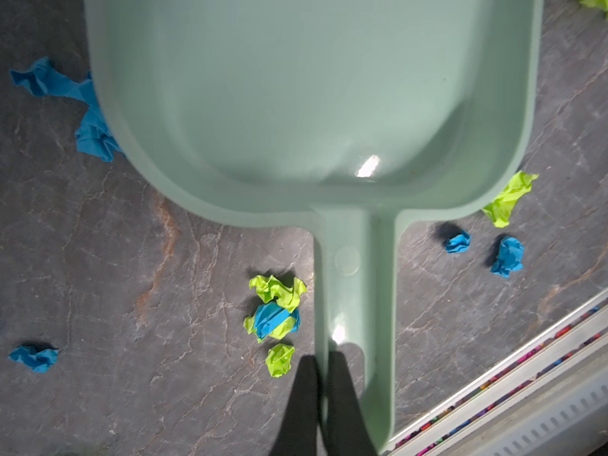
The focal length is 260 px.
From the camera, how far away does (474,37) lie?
0.104m

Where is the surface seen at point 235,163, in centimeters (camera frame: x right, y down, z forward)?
(-2.7, -2.4, 10.5)

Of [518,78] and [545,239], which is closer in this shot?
[518,78]

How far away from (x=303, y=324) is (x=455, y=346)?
0.130 m

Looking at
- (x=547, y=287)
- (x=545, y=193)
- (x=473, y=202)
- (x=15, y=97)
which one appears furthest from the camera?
(x=547, y=287)

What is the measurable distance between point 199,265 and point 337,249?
0.390ft

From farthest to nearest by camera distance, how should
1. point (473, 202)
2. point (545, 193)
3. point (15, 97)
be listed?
1. point (545, 193)
2. point (15, 97)
3. point (473, 202)

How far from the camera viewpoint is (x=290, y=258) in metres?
0.175

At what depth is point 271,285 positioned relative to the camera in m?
0.173

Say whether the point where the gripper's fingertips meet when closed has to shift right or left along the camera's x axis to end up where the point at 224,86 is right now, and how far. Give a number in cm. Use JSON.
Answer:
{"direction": "left", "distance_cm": 3.5}

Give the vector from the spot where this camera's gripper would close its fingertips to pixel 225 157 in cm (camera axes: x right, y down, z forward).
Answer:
(-3.5, -7.6, 0.9)

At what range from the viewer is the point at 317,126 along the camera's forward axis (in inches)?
4.27

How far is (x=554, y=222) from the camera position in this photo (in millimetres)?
173

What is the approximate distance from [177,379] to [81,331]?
74mm

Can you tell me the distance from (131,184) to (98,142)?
0.028 meters

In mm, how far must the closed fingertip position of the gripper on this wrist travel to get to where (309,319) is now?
99

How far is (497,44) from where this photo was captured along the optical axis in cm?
10.0

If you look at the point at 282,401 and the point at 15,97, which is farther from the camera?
the point at 282,401

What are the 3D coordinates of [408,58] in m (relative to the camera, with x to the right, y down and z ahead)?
(0.044, -0.067, 0.106)

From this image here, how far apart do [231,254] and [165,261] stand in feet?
0.141

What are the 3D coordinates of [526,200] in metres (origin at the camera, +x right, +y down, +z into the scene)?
(0.151, -0.017, 0.166)

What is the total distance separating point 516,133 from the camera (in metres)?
0.092

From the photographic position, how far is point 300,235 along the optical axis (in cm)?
16.9

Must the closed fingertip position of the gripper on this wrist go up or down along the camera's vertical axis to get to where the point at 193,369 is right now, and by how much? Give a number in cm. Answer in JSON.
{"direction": "down", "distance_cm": 5.4}

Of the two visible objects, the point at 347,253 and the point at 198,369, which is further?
the point at 198,369

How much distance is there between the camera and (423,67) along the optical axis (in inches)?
4.19

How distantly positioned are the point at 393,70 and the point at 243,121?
66mm
